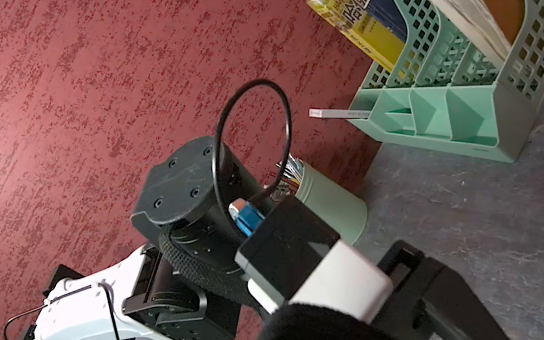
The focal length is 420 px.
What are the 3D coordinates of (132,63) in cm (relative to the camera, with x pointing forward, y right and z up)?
(73.4, -25.3, 18.0)

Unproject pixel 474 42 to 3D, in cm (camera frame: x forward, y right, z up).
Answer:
(59.5, 28.4, 16.9)

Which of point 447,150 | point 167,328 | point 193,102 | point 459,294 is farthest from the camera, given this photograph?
point 193,102

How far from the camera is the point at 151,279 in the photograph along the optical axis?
1.047ft

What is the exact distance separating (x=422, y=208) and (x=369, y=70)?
30.2 cm

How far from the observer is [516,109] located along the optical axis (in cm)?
57.8

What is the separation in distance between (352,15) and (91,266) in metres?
0.65

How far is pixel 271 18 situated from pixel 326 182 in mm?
319

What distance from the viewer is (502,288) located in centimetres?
52.7

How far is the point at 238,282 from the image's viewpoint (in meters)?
0.28

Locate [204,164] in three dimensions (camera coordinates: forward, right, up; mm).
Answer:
(234, -39, 3)

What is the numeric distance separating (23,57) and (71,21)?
0.10 meters

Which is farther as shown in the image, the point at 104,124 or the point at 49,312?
the point at 104,124

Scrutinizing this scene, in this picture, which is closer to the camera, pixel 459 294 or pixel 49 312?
pixel 459 294

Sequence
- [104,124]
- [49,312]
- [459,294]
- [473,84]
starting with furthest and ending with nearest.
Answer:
[104,124]
[473,84]
[49,312]
[459,294]

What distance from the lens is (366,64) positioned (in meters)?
0.90

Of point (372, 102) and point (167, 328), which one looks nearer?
point (167, 328)

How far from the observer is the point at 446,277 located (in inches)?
7.82

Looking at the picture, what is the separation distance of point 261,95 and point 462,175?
1.265ft

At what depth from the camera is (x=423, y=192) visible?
2.329ft

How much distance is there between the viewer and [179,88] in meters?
0.77

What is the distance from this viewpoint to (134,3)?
0.72 m

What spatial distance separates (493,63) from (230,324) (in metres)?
0.54
